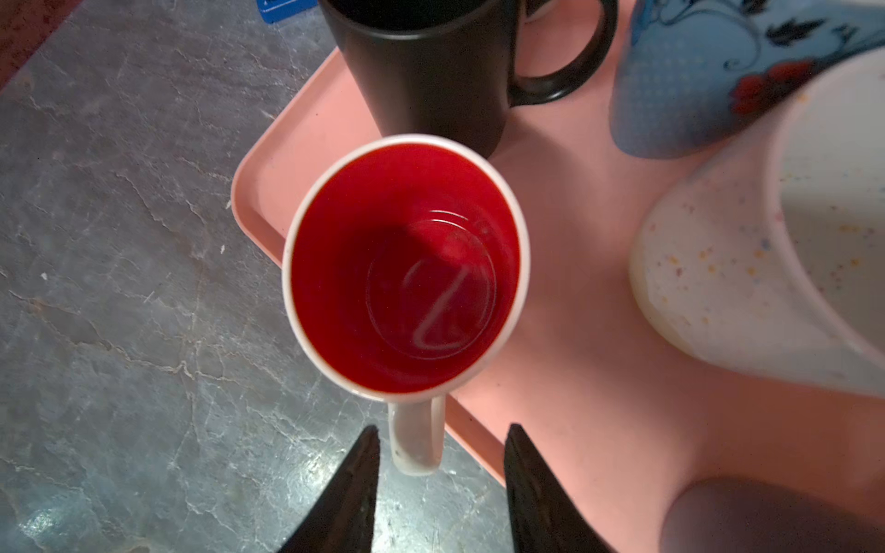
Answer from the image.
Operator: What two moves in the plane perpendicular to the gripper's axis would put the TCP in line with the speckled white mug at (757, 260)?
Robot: To center the speckled white mug at (757, 260) on the tool axis, the gripper moves 8.9 centimetres right and 5.1 centimetres up.
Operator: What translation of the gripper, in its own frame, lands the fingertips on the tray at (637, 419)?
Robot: Using the gripper's own axes, the move from the fingertips to the tray at (637, 419) is 10.4 centimetres right, 4.9 centimetres down and 4.7 centimetres forward.
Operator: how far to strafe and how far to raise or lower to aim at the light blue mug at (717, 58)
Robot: Slide 9.6 centimetres right and 9.9 centimetres up.
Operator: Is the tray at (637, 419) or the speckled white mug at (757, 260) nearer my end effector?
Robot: the speckled white mug
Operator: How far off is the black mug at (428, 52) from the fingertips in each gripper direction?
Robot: Roughly 0.1 centimetres left, 10.1 centimetres up and 6.2 centimetres forward.
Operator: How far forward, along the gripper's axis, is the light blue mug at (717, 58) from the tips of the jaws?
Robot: 6.0 centimetres forward.
